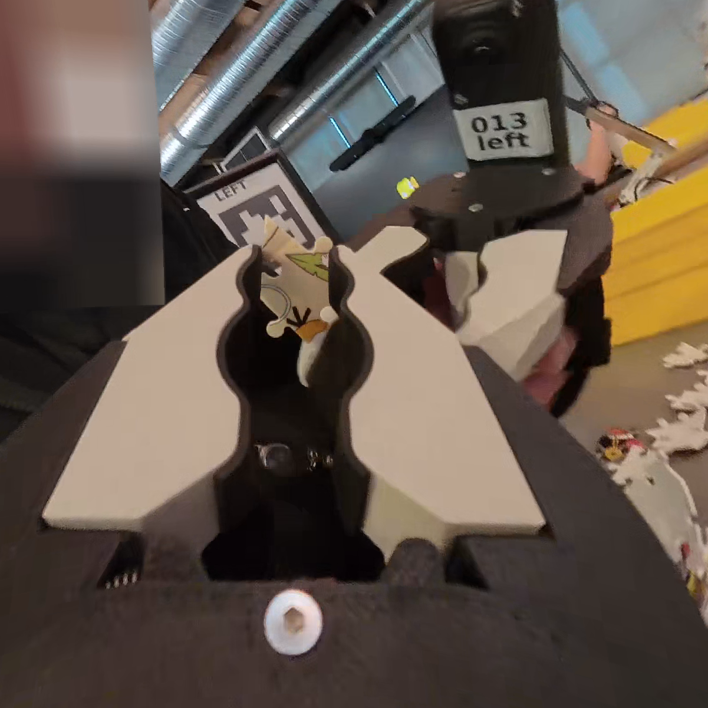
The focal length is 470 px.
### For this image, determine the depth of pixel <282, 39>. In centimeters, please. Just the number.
327.7

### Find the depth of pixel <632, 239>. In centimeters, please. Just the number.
46.9

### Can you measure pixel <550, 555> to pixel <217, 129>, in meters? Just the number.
4.508

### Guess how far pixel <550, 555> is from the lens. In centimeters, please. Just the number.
6.8

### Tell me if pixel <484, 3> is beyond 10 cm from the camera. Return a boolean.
true

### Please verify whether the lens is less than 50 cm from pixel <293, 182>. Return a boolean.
false

